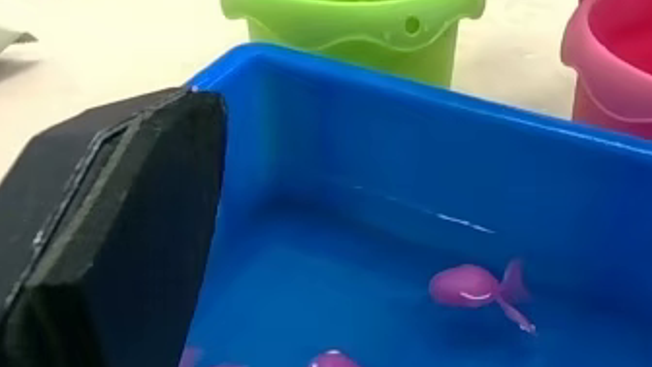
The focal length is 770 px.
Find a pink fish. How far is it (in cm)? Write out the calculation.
Position in the image: (466, 286)
Edges: (442, 303), (529, 296)
Size in pixels = √((529 − 442)² + (303 − 296)²) = 87 px
True size ≈ 3.5 cm
Depth = focal length × true size / size in pixels = 770 × 3.5 / 87 = 31.0 cm
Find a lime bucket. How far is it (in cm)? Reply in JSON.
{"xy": [332, 8], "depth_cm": 32.6}
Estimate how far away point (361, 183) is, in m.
0.326
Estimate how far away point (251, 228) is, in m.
0.323
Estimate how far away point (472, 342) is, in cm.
27.5
